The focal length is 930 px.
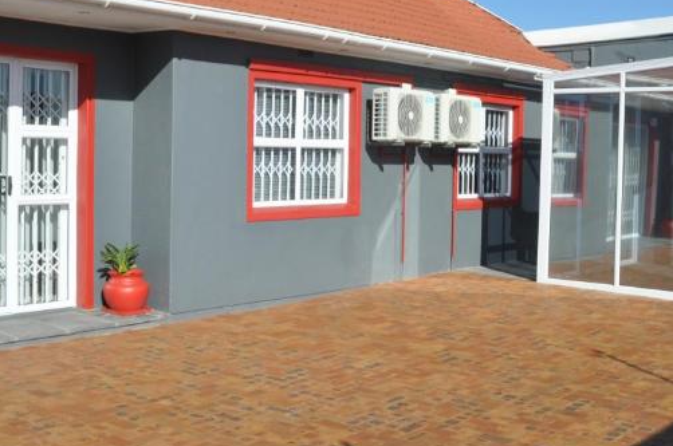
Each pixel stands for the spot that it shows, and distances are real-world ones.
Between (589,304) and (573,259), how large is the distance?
1.27 meters

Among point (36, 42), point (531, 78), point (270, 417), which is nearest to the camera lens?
point (270, 417)

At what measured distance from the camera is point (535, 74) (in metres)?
12.9

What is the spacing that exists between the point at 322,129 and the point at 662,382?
16.2ft

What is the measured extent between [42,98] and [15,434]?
4075 millimetres

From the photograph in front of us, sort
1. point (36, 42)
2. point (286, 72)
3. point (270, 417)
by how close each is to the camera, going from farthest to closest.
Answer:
point (286, 72), point (36, 42), point (270, 417)

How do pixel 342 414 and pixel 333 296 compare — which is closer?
pixel 342 414

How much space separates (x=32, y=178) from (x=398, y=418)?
4.48 meters

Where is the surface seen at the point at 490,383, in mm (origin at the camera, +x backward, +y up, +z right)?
(-7026, -1194, 1142)

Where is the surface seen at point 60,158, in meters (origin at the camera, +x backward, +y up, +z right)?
(-8.89, 0.62, -2.65)

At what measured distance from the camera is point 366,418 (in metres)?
6.09

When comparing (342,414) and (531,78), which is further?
(531,78)

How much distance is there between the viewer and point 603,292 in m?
11.4

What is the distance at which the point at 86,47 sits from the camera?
29.0ft

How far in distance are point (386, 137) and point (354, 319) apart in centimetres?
253

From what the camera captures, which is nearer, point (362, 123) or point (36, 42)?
point (36, 42)

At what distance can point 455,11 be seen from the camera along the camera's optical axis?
554 inches

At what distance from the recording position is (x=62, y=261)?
29.6 feet

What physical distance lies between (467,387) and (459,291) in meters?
4.38

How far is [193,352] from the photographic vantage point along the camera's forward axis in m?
7.68

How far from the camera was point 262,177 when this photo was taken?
9.95 meters

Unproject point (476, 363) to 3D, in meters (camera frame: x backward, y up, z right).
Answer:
(-7.65, -1.14, 1.14)

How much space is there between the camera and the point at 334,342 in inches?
325
